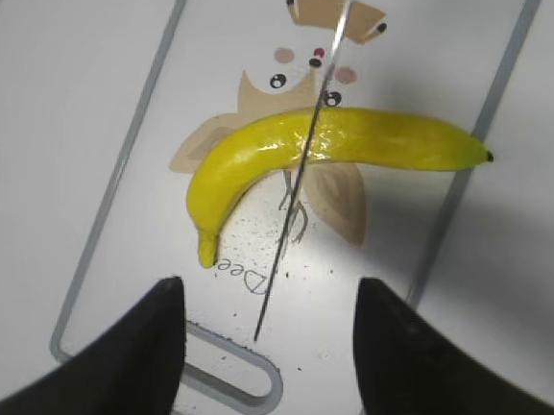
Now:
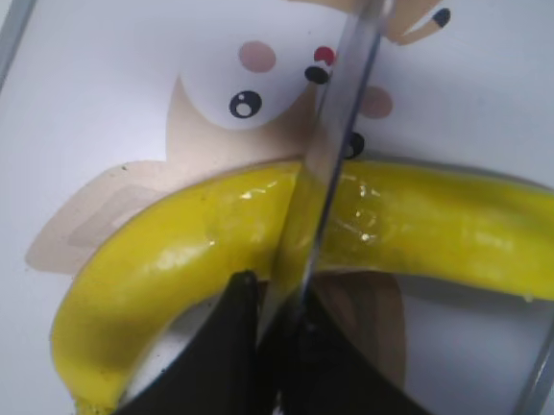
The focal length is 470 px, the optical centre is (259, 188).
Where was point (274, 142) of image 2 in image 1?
[293, 100]
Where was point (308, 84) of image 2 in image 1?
[310, 68]
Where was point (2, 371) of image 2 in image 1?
[157, 227]
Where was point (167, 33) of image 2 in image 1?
[237, 46]
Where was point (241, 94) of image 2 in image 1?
[276, 76]
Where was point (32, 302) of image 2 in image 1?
[172, 190]
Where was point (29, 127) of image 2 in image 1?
[169, 99]
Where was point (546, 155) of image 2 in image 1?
[446, 99]
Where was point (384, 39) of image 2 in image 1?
[351, 43]
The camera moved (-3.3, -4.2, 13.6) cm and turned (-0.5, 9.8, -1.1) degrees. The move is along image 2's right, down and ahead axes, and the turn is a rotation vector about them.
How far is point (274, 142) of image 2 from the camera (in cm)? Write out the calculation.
Match in image 1: (293, 100)
Lens distortion: small
Corrected for the turn = (293, 100) rotated by (0.5, -9.8, 1.1) degrees = (214, 95)
Parallax in x = 214 - 274 = -60 px
Pixels from centre = 214 - 259 = -45 px
Depth = (focal length * move right - pixels from centre * move ahead) / parallax = (470 * (-3.3) - (-45) * 13.6) / (-60) = (-1551 - (-612)) / (-60) = -939 / (-60) = 15.7 cm
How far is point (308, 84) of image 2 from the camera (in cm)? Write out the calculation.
Match in image 1: (310, 68)
Lens distortion: small
Corrected for the turn = (310, 68) rotated by (0.5, -9.8, 1.1) degrees = (232, 64)
Parallax in x = 232 - 308 = -76 px
Pixels from centre = 232 - 259 = -27 px
Depth = (focal length * move right - pixels from centre * move ahead) / parallax = (470 * (-3.3) - (-27) * 13.6) / (-76) = (-1551 - (-367.2)) / (-76) = -1183.8 / (-76) = 15.6 cm
